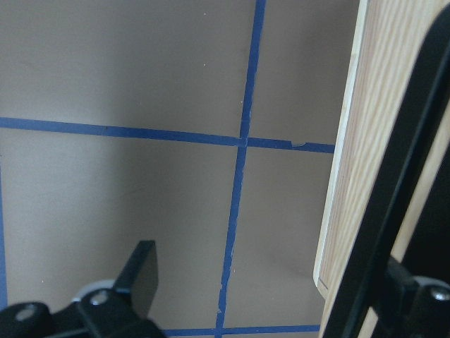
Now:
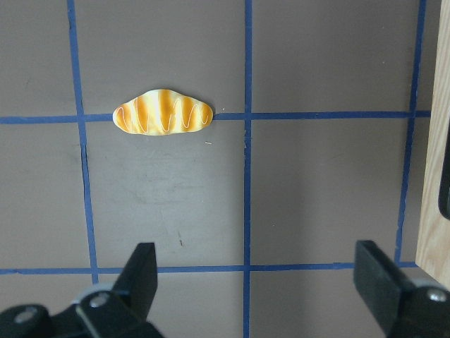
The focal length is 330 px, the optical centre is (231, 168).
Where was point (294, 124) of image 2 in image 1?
[70, 140]
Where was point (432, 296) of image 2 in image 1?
on the gripper
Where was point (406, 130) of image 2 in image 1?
[235, 162]
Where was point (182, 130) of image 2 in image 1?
out of view
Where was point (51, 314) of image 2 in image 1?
on the gripper
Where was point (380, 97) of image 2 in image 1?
[199, 113]
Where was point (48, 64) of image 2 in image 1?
out of view
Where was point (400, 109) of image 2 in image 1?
[226, 134]
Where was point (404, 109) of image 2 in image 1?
[232, 133]
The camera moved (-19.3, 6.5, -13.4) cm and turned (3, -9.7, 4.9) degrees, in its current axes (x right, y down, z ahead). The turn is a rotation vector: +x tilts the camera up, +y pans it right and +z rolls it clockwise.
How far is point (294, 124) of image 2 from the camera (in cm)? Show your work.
Same point in image 1: (70, 140)
Lens distortion: small
With the camera's turn undone = (70, 140) rotated by (-3, 9.7, -4.9) degrees = (134, 169)
Disparity in x = 134 − 294 = -160 px
Pixels from centre = 134 − 231 = -97 px
Depth = (focal length × move right − pixels from centre × move ahead) ÷ disparity = (330 × (-19.3) − (-97) × (-13.4)) ÷ (-160) = (-6369 − 1299.8) ÷ (-160) = -7668.8 ÷ (-160) = 47.9 cm
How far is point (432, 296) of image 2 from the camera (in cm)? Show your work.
Same point in image 1: it moves with the camera, so can't triangulate
Depth ≈ 9.8 cm
